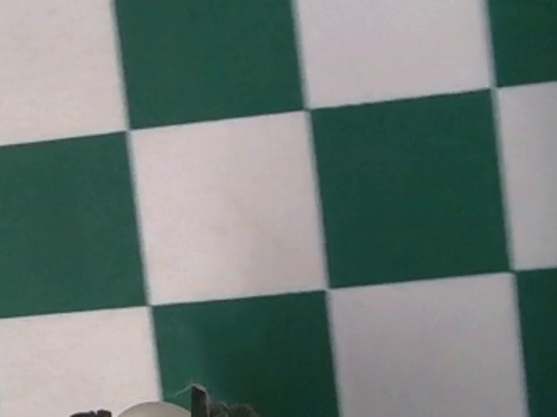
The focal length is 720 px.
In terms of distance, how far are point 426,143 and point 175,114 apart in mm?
51

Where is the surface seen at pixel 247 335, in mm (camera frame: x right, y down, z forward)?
(-7, 27, 152)

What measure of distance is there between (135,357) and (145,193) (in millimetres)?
35

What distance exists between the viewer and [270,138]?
0.15 metres

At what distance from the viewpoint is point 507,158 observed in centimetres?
15.4

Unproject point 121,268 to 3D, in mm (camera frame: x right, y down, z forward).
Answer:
(-33, 13, 149)

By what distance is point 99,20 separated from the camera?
5.73 inches

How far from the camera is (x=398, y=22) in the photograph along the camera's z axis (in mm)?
150

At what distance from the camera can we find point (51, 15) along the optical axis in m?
0.14

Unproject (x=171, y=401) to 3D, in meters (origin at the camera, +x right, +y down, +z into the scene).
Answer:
(-0.023, 0.041, 0.152)

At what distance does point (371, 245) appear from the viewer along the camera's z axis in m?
0.15

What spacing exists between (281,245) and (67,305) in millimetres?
47

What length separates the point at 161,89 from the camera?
0.15 m

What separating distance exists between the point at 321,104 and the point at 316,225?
0.03 m

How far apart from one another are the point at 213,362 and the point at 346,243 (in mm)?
37

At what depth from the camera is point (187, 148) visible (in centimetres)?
14.9

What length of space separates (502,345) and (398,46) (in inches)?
2.54

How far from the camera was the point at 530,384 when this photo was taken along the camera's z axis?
157mm
